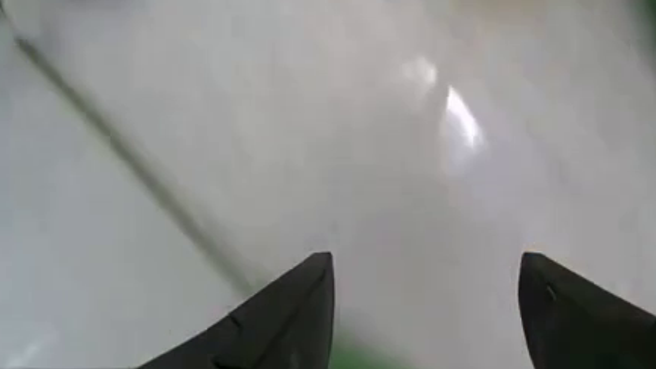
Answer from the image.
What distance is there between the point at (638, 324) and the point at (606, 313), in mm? 5 millimeters
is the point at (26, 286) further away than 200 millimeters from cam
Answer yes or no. Yes
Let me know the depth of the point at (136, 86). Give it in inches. 10.3 inches
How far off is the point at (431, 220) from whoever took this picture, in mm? 233 millimeters
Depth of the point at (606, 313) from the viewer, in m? 0.071 meters
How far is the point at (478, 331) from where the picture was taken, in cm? 22.7 centimeters
